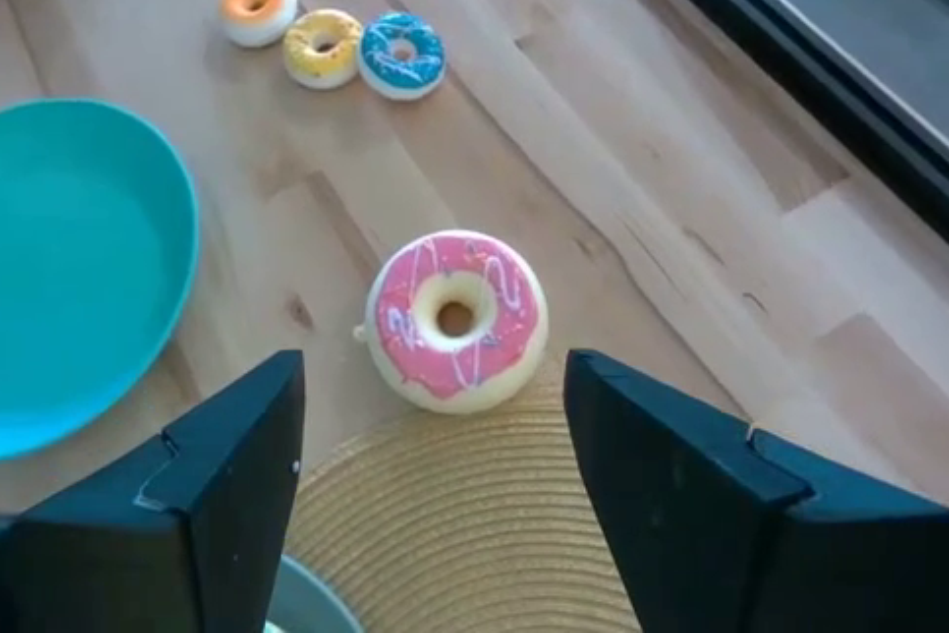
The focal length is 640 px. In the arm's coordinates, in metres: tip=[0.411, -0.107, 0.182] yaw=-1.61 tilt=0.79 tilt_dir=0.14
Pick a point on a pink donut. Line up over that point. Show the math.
Pink donut: pixel (452, 319)
Going straight down, the gripper lands at: (489, 491)
Error right in the picture ≈ -0.012 m
Error up in the picture ≈ 0.075 m
Picture right, in the arm's axes = (cos(yaw), sin(yaw)) = (cos(-1.61), sin(-1.61)) = (-0.039, -0.999)
Picture up, in the arm's axes = (-sin(yaw), cos(yaw)) = (0.999, -0.039)
Move = error right × picture right + error up × picture up = -0.012 × (-0.039, -0.999) + 0.075 × (0.999, -0.039) = (0.075, 0.009) m
New position = tip + move = (0.411, -0.107) + (0.075, 0.009) = (0.486, -0.098) m
Distance to move = √(0.075² + 0.009²) = 0.076 m
Lined up before the move (within 0.02 m)? 0.076 ≥ 0.02, so no
